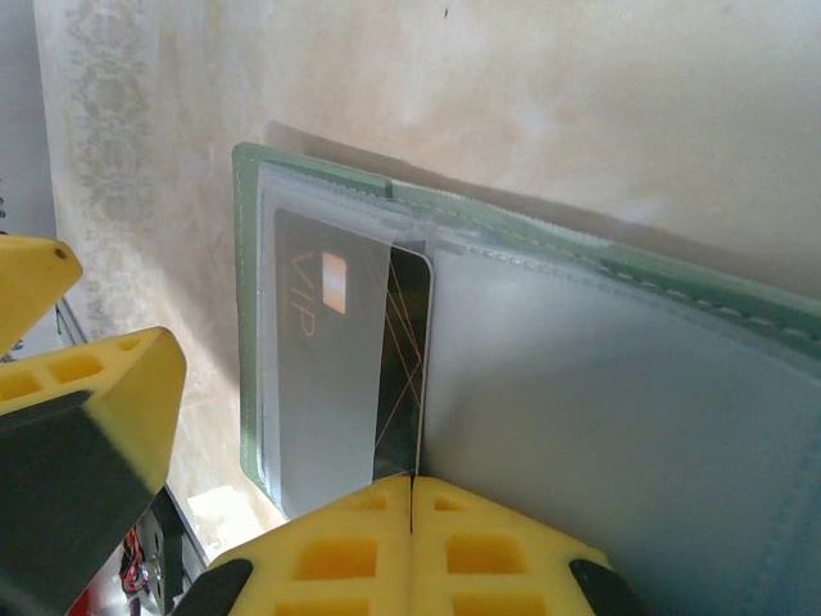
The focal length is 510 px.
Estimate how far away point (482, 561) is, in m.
0.072
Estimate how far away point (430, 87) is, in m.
0.089
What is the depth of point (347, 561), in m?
0.072
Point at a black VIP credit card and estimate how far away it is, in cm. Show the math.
Pixel: (352, 334)
Edges: (352, 232), (352, 457)
Span in pixels = 457 − 232 = 225 px
Actual span ≈ 5.2 cm
Distance = focal length × actual span ÷ span in pixels = 510 × 5.2 ÷ 225 = 11.8 cm
